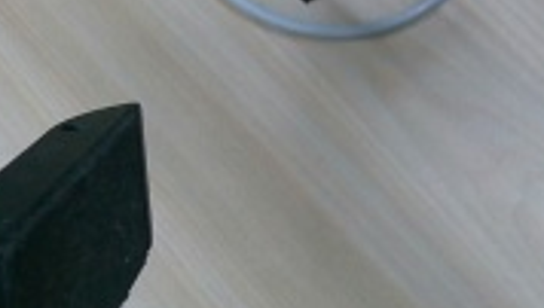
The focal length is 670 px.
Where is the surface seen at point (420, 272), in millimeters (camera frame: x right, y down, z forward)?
(56, 45, 251)

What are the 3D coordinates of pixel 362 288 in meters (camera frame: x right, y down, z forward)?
(0.034, 0.050, 0.250)

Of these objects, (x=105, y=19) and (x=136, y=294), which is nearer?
(x=136, y=294)

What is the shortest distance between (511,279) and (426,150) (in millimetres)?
59

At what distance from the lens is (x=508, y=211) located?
254 mm

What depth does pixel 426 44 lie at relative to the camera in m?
0.273

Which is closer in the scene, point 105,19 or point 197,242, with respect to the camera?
point 197,242

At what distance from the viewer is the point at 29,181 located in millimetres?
76

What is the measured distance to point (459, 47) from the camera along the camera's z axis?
10.73 inches

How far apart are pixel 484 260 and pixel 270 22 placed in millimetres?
129

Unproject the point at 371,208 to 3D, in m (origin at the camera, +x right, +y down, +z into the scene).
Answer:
(0.039, 0.021, 0.257)

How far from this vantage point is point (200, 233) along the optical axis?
0.259 metres

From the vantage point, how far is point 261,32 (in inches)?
10.95

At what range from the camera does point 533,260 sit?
249mm

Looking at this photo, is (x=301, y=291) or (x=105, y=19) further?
(x=105, y=19)

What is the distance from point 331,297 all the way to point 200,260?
0.051m

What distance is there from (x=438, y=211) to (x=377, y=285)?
37 millimetres

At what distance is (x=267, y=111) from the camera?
0.269 m

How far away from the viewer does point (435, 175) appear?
259 millimetres

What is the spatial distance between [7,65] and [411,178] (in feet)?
0.552

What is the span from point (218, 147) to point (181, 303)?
60 mm
